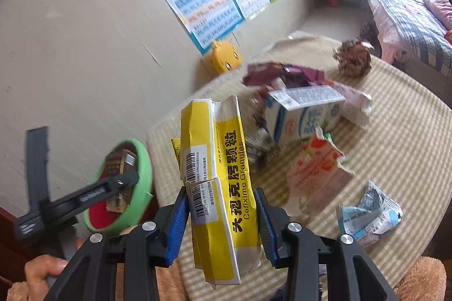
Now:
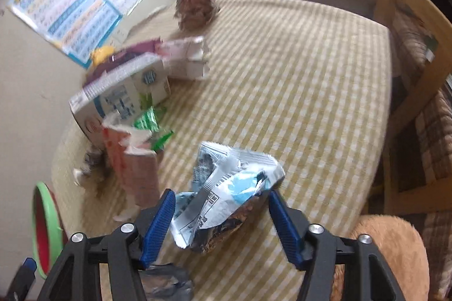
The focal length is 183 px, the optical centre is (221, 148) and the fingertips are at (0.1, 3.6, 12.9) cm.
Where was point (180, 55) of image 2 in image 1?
[356, 103]
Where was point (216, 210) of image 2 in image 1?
[383, 225]
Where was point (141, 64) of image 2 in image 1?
[333, 96]
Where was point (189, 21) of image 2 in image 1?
[348, 68]
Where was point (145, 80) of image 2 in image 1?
[332, 110]
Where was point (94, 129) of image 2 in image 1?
[289, 131]
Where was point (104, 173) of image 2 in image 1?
[258, 167]
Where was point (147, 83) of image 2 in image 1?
[332, 114]
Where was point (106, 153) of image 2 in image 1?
[273, 152]
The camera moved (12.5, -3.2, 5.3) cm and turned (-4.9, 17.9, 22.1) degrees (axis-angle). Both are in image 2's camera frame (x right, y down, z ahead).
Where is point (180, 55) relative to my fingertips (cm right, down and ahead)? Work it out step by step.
In image 1: (356, 103)
Lens distortion: too large to triangulate
Depth by eye: about 17.8 cm
Right of the camera: about -4.5 cm
Down from the camera: about -10.2 cm
From the fingertips = (right, down, depth) - fingertips = (-4.5, -10.2, 17.8) - (0.1, 3.6, 12.9) = (-4.6, -13.8, 4.9) cm
Would closing now pinch that exact spot? no
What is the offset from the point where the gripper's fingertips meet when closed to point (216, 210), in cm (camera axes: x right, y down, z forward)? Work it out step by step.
In image 1: (383, 225)
Lens distortion: too large to triangulate
Depth by eye: about 10.0 cm
Right of the camera: about -0.3 cm
Down from the camera: about 3.6 cm
From the fingertips = (right, down, depth) - fingertips = (-0.3, 3.6, 10.0) - (0.1, 3.6, 12.9) = (-0.4, 0.0, -2.9) cm
Would closing now pinch that exact spot? maybe
